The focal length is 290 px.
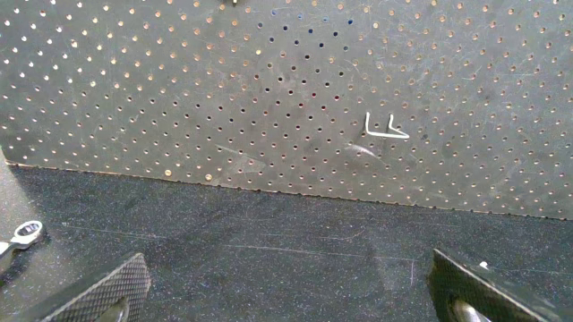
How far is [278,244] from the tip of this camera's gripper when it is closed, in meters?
0.213

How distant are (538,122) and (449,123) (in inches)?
4.01

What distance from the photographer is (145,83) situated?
322mm

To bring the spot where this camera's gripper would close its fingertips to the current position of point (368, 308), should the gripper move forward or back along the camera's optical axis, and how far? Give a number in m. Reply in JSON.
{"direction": "forward", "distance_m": 0.154}

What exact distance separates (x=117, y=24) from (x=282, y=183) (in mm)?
253

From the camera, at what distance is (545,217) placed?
1.278ft

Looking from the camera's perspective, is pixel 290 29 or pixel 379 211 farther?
pixel 379 211

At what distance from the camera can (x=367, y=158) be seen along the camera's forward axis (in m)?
0.356

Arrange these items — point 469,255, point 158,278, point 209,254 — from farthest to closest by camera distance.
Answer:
point 469,255, point 209,254, point 158,278

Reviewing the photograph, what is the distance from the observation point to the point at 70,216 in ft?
1.011

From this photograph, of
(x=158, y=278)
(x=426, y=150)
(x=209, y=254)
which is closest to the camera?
(x=158, y=278)

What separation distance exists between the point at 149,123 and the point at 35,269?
17.7cm

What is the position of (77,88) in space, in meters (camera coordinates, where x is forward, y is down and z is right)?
(0.326, -0.083, -0.230)

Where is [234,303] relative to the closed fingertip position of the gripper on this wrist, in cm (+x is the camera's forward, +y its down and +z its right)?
(14.6, 8.3, -3.9)

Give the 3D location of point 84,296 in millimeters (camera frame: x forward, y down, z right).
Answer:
(73, 34, -50)

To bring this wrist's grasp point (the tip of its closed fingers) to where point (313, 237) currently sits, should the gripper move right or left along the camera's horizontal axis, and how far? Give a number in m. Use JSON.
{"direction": "right", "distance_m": 0.036}

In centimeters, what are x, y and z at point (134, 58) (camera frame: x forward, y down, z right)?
(31.0, -11.2, -15.7)

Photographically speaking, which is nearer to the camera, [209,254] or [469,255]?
[209,254]

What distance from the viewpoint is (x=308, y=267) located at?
0.282 m

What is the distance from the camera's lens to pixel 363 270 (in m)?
0.285

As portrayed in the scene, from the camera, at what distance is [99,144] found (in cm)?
35.7

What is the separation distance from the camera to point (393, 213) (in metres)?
0.367

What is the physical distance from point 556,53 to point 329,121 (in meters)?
0.243

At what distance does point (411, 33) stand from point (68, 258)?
39.6 cm

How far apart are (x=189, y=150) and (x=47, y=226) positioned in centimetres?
16.2

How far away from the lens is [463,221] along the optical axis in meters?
0.366

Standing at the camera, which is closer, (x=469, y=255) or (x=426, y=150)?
(x=469, y=255)
